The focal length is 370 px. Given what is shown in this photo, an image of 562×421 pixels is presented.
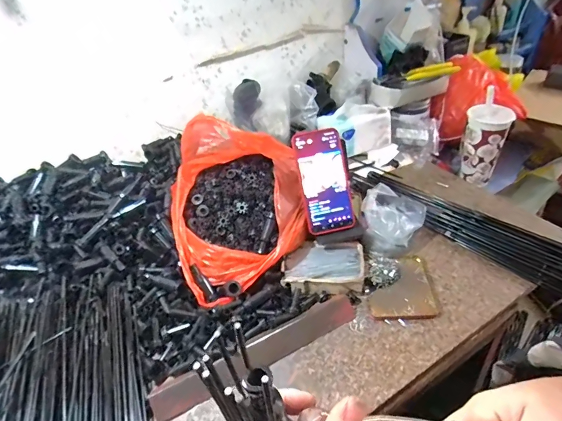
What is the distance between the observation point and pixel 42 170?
689 mm

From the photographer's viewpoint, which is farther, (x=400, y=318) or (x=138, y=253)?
(x=138, y=253)

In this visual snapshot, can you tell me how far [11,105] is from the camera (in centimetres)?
65.9

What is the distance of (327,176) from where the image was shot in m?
0.588

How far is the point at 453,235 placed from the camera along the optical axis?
61.9 centimetres

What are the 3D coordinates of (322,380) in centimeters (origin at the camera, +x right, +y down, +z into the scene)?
(5.4, 21.7, 46.4)

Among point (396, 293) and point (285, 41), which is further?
point (285, 41)

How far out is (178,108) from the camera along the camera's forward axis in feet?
2.686

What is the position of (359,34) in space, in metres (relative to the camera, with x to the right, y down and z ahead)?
(0.194, -0.431, 0.886)

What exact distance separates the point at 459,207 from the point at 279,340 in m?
0.411

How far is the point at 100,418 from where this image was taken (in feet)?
1.415

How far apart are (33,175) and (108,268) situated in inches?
9.36

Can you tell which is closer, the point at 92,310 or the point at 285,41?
the point at 92,310

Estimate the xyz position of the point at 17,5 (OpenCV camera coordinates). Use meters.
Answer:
(-0.414, -0.323, 0.600)

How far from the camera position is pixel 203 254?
569 mm

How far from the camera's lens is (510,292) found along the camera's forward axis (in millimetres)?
527

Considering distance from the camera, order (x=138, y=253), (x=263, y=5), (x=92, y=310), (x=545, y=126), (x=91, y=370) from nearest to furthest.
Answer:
(x=91, y=370) < (x=92, y=310) < (x=138, y=253) < (x=263, y=5) < (x=545, y=126)

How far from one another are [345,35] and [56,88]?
656mm

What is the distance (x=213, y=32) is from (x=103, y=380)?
26.05 inches

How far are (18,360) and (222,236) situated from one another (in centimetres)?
29.9

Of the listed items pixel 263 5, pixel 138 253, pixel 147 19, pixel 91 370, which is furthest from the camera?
pixel 263 5

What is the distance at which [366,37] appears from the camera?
90.1cm

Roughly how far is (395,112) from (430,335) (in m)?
0.570
